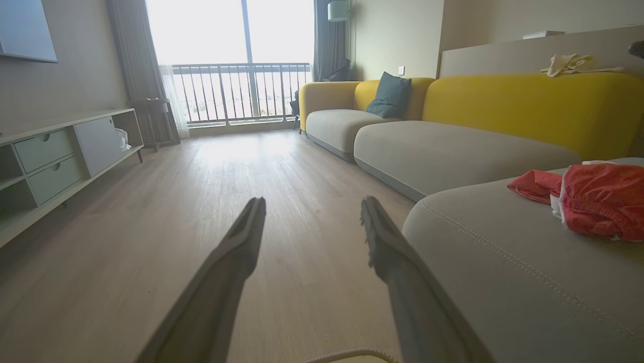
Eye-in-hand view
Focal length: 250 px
At which pixel can you see any seat, and how far away, in feet? -> [503, 262], 1.4 feet
What's the z-distance of the point at [225, 85] from the camera? Answer in feet. -> The camera's distance to the point at [225, 85] comes out to 10.8 feet.
Figure out whether the point at [463, 135] or the point at [452, 99] is nearer the camera. -> Measured from the camera, the closer of the point at [452, 99] and the point at [463, 135] is the point at [463, 135].
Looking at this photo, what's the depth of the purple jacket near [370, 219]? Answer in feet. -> I can't see the purple jacket here.
